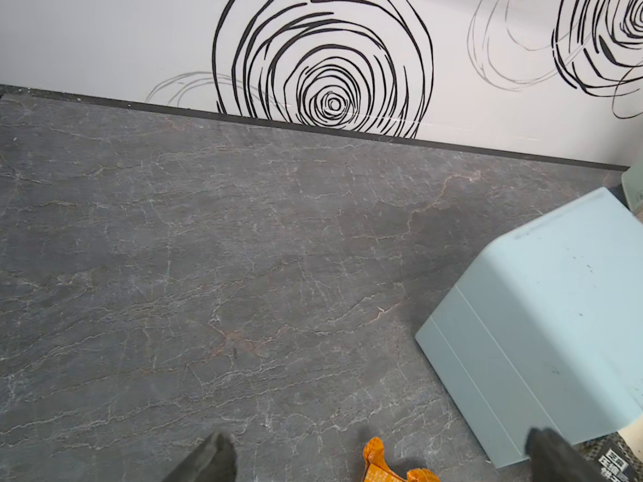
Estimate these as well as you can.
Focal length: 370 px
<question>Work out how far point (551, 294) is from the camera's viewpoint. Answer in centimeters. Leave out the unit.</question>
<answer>22.6</answer>
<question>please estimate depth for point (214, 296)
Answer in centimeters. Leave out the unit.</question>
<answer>37.6</answer>
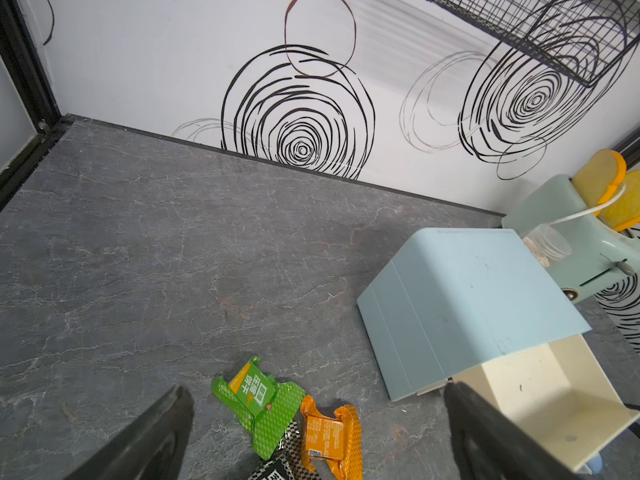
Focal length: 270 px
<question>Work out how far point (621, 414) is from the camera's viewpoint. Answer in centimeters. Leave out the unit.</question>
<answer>26.1</answer>
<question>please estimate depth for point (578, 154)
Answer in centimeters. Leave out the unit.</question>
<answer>70.4</answer>
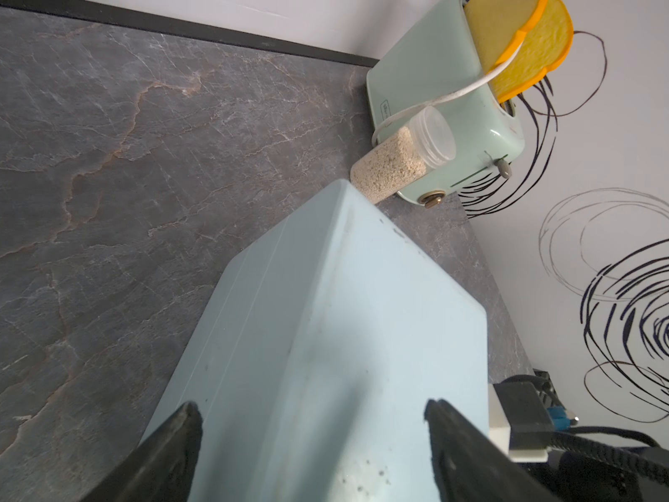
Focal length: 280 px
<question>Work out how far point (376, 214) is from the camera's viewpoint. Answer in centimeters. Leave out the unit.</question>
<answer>13.9</answer>
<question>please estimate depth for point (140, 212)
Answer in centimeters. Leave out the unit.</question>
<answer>21.6</answer>
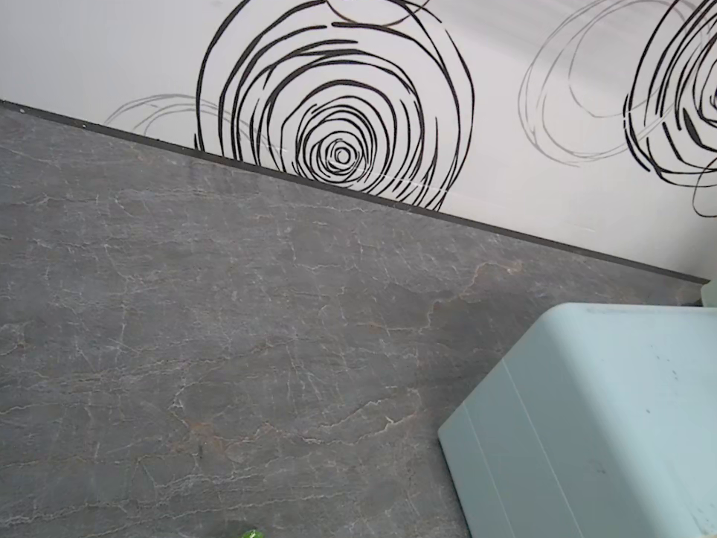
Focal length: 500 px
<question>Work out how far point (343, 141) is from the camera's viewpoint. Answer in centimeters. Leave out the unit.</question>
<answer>59.0</answer>
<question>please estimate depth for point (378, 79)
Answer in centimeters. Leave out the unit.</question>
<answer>55.3</answer>
